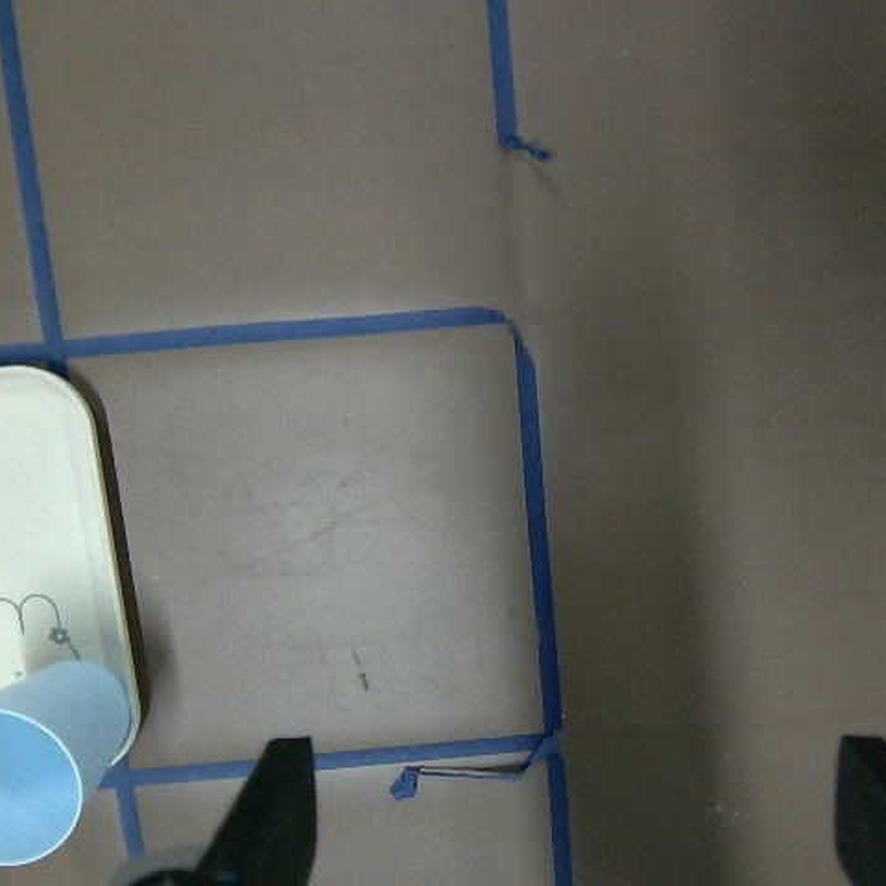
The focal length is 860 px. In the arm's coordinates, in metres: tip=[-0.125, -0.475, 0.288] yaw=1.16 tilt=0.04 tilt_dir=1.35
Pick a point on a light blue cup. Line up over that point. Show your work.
Light blue cup: pixel (15, 765)
Where the gripper would land: (523, 495)
Offset right in the image: about -0.266 m
Offset up in the image: about -0.131 m
Image right, in the arm's axes = (cos(yaw), sin(yaw)) = (cos(1.16), sin(1.16)) = (0.399, 0.917)
Image up, in the arm's axes = (-sin(yaw), cos(yaw)) = (-0.917, 0.399)
Move = offset right * image right + offset up * image up = -0.266 * (0.399, 0.917) + (-0.131) * (-0.917, 0.399) = (0.014, -0.296) m
Goal = tip + move = (-0.125, -0.475) + (0.014, -0.296) = (-0.111, -0.771) m
Distance to move = sqrt(0.014^2 + (-0.296)^2) = 0.296 m
Lined up already (within 0.02 m)? 0.296 >= 0.02, so no
